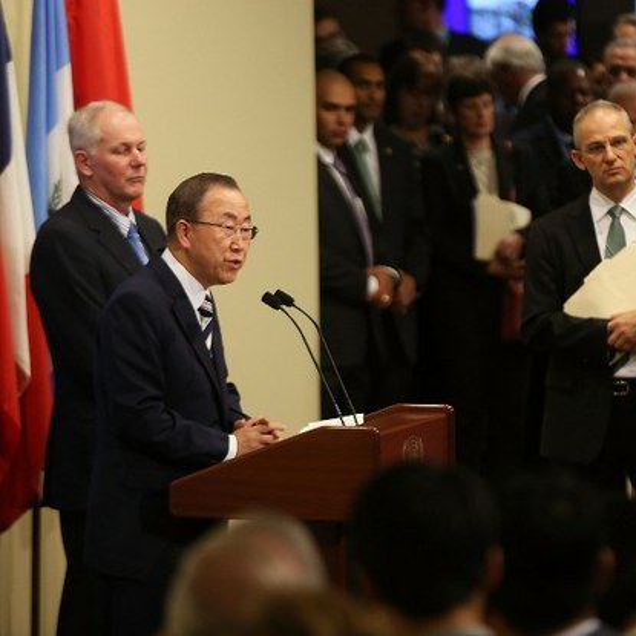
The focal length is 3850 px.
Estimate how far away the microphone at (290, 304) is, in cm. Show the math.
Edge pixels: (275, 290), (360, 423)
True size parallel to the image plane ≈ 39.5 cm
Size in the image = √((360 - 275)² + (423 - 290)²) = 158 px
Depth = focal length · true size / size in the image = 3850 · 39.5 / 158 = 962.5 cm
